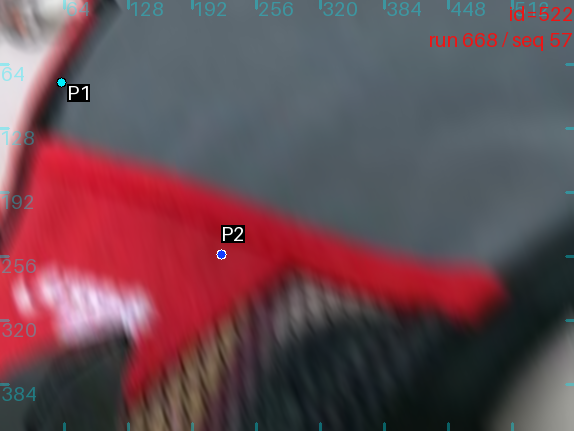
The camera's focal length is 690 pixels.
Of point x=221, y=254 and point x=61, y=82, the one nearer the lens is point x=221, y=254.
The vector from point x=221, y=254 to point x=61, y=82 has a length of 0.087 meters.
